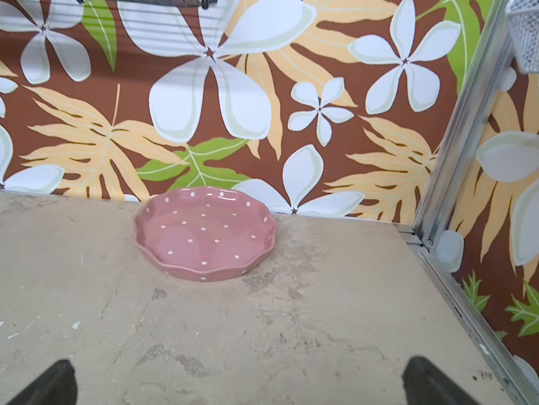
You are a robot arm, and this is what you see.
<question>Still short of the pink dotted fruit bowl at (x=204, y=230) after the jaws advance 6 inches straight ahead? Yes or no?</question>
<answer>yes</answer>
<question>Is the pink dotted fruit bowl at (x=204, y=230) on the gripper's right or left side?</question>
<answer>left</answer>
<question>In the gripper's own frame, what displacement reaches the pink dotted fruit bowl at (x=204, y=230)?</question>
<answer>left 1.7 inches, down 6.7 inches, forward 13.0 inches</answer>
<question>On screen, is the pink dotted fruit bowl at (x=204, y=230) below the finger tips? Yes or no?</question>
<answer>no</answer>
